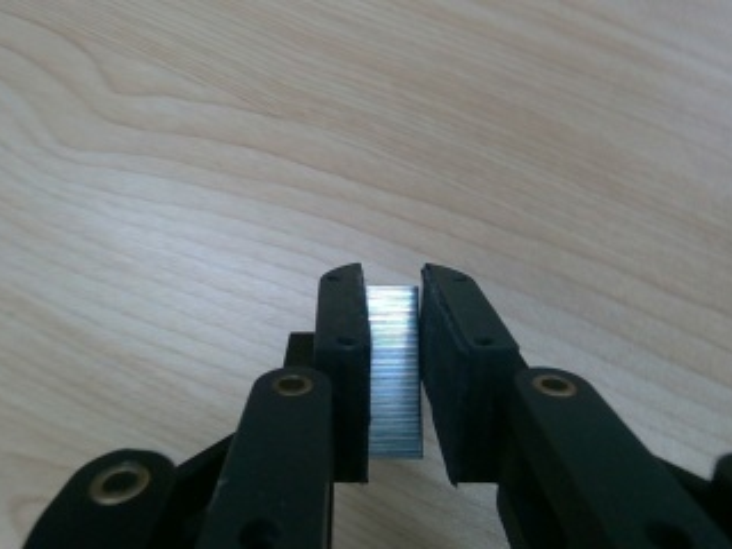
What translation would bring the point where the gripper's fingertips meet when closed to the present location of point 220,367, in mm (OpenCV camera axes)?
(-44, 18, 18)

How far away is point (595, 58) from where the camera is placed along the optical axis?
16.5 cm

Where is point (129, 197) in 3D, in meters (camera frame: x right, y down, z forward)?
(-0.072, -0.023, 0.149)

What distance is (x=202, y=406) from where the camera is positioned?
0.417 feet

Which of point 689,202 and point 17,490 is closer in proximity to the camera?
point 17,490

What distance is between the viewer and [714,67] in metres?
0.163

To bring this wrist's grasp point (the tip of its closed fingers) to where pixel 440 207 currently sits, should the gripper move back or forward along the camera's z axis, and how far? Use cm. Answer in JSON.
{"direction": "forward", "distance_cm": 3.4}

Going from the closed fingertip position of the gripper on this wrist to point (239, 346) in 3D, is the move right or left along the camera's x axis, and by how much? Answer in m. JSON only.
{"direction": "left", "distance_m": 0.039}

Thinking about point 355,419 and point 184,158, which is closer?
point 355,419

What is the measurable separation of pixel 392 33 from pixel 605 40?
0.233 ft

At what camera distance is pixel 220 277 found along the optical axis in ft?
0.457

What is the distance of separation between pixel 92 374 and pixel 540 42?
0.565ft

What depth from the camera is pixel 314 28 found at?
171 millimetres

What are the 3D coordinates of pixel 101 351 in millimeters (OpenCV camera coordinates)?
(-72, 21, 132)

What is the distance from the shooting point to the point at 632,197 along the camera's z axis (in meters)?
0.147

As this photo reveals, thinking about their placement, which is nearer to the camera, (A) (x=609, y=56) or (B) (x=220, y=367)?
(B) (x=220, y=367)

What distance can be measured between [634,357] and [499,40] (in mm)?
110

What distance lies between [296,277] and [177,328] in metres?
0.035

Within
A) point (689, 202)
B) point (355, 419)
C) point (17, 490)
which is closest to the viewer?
point (355, 419)

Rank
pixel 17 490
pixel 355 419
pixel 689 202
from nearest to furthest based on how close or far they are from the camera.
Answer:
pixel 355 419, pixel 17 490, pixel 689 202

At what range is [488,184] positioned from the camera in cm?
14.9

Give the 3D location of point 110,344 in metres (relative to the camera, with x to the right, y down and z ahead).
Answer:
(-0.070, 0.019, 0.133)

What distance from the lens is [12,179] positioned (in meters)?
0.151

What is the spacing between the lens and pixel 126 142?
0.511ft

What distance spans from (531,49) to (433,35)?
0.108ft

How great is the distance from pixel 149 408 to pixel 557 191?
12.9 cm

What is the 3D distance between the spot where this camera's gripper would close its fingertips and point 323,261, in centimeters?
3.4
